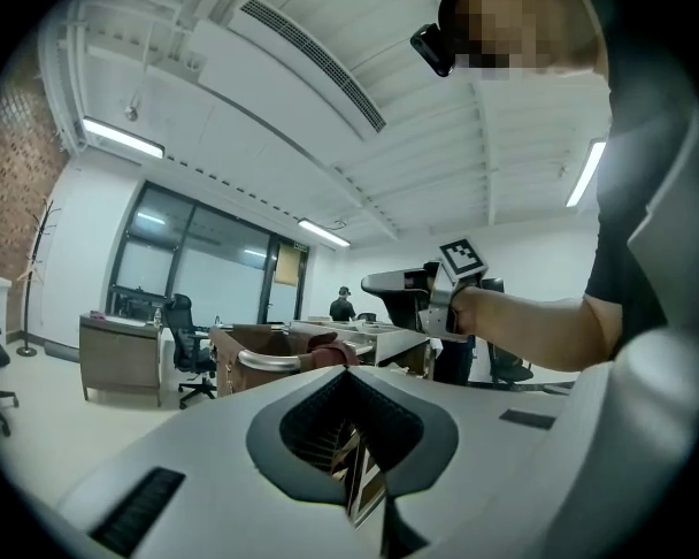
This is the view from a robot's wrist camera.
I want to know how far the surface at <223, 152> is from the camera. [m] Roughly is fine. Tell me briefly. Estimated at 1.7 meters.
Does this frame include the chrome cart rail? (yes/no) yes
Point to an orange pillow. This photo doesn't show any orange pillow.
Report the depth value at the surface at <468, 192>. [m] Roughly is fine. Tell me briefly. Looks like 2.2 meters.
